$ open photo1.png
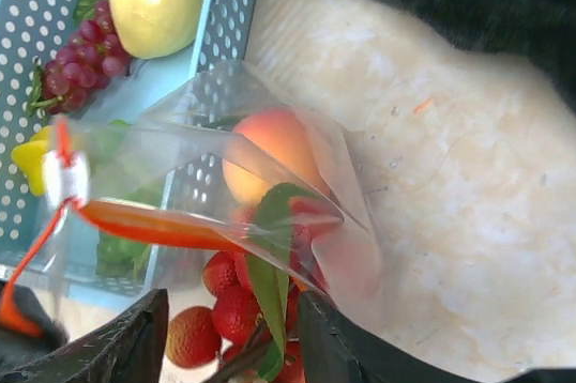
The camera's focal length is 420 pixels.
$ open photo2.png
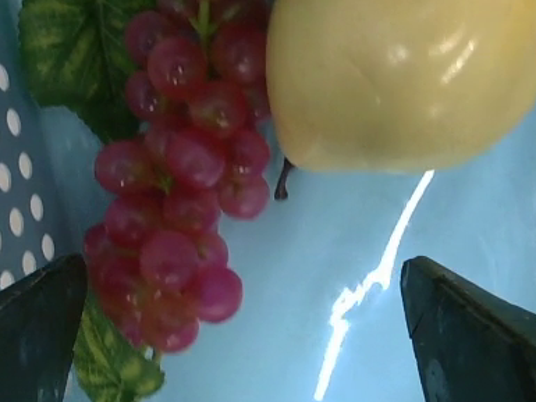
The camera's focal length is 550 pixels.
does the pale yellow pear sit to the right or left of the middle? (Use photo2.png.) Right.
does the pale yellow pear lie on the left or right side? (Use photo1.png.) Left.
